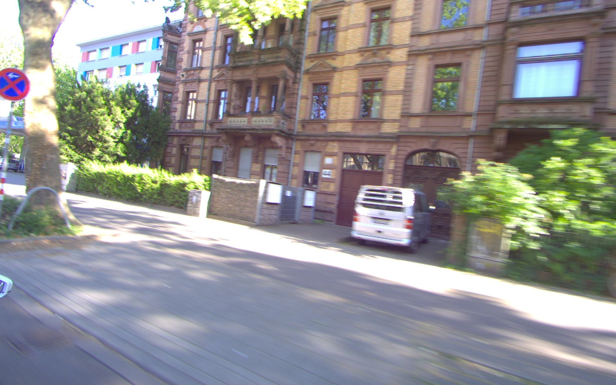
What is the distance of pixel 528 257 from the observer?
752 centimetres

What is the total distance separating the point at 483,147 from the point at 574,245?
272 inches

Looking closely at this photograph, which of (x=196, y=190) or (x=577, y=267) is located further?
(x=196, y=190)

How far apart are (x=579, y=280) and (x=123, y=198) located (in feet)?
57.3

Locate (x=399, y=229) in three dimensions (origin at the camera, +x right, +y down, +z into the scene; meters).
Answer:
(2.67, 0.81, 9.34)

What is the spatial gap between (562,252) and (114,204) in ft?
53.7

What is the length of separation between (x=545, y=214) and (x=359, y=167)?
12043mm

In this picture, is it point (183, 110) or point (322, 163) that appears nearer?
point (322, 163)

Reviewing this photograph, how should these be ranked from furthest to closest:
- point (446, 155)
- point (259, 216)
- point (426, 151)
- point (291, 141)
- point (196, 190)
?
point (291, 141) → point (446, 155) → point (426, 151) → point (196, 190) → point (259, 216)

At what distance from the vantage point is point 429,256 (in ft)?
31.7

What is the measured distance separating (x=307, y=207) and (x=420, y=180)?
5.46m

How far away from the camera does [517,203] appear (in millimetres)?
7191

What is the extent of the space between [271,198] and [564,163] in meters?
9.03

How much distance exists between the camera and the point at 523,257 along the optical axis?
768 cm

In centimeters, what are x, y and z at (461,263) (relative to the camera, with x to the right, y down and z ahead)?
(389, 154, 810)

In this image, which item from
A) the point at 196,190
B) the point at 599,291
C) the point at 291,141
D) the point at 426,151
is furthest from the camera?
the point at 291,141

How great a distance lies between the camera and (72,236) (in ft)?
21.5

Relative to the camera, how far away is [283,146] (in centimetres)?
1766

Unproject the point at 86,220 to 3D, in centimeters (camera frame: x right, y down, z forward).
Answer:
(-628, 52, 893)

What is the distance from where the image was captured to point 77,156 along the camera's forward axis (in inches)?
680

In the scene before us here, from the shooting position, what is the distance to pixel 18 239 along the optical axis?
5.70 metres

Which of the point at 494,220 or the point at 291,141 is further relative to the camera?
the point at 291,141

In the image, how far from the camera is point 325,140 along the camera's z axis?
16951 mm
